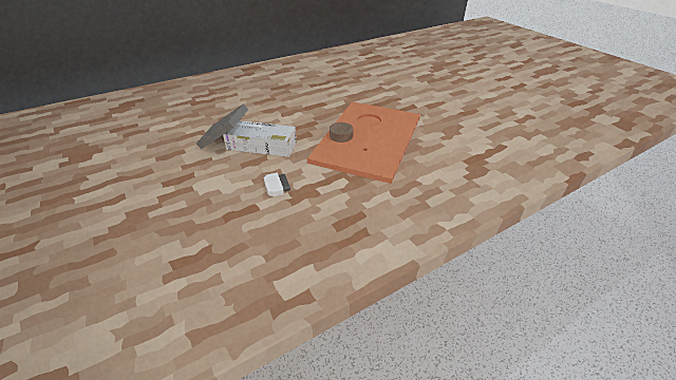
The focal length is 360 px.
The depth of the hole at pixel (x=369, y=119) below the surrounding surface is 0.5 cm.
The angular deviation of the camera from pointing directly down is 50 degrees.
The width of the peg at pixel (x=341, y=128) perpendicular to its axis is 3.9 cm.
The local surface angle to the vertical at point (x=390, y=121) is 90 degrees.
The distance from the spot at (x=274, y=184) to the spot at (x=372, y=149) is 16.6 cm.
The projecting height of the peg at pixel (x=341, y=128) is 1.5 cm.
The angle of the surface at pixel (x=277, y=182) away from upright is 85 degrees.
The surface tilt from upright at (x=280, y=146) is 1 degree.
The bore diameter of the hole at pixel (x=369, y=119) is 4.2 cm.
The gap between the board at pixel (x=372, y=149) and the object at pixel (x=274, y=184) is 4.6 cm.
